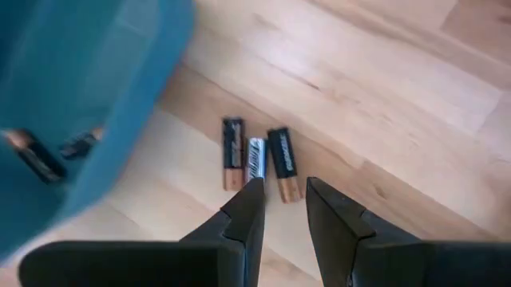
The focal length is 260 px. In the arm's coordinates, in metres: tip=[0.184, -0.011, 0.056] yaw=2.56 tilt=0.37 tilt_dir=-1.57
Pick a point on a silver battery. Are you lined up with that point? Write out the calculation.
Silver battery: at (256, 143)
Where the gripper would land: (294, 170)
Error right in the image ≈ -0.025 m
Error up in the image ≈ 0.017 m
Image right, in the arm's axes = (cos(yaw), sin(yaw)) = (cos(2.56), sin(2.56)) = (-0.836, 0.549)
Image up, in the arm's axes = (-sin(yaw), cos(yaw)) = (-0.549, -0.836)
Move = error right · image right + error up · image up = -0.025 · (-0.836, 0.549) + 0.017 · (-0.549, -0.836) = (0.012, -0.028) m
Target = tip + move = (0.184, -0.011) + (0.012, -0.028) = (0.196, -0.039) m
Length of the move = √(0.012² + (-0.028)²) = 0.030 m
Lined up (within 0.02 m)? 0.030 ≥ 0.02, so no
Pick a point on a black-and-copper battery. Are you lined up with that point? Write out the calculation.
Black-and-copper battery: at (279, 139)
Where the gripper would land: (294, 170)
Error right in the image ≈ -0.010 m
Error up in the image ≈ 0.020 m
Image right, in the arm's axes = (cos(yaw), sin(yaw)) = (cos(2.56), sin(2.56)) = (-0.836, 0.549)
Image up, in the arm's axes = (-sin(yaw), cos(yaw)) = (-0.549, -0.836)
Move = error right · image right + error up · image up = -0.010 · (-0.836, 0.549) + 0.020 · (-0.549, -0.836) = (-0.003, -0.022) m
Target = tip + move = (0.184, -0.011) + (-0.003, -0.022) = (0.181, -0.033) m
Length of the move = √((-0.003)² + (-0.022)²) = 0.022 m
Lined up (within 0.02 m)? 0.022 ≥ 0.02, so no
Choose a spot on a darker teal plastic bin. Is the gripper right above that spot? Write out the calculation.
Darker teal plastic bin: at (91, 51)
Where the gripper would land: (294, 170)
Error right in the image ≈ -0.151 m
Error up in the image ≈ 0.085 m
Image right, in the arm's axes = (cos(yaw), sin(yaw)) = (cos(2.56), sin(2.56)) = (-0.836, 0.549)
Image up, in the arm's axes = (-sin(yaw), cos(yaw)) = (-0.549, -0.836)
Move = error right · image right + error up · image up = -0.151 · (-0.836, 0.549) + 0.085 · (-0.549, -0.836) = (0.080, -0.154) m
Target = tip + move = (0.184, -0.011) + (0.080, -0.154) = (0.264, -0.165) m
Length of the move = √(0.080² + (-0.154)²) = 0.174 m
Lined up (within 0.02 m)? 0.174 ≥ 0.02, so no
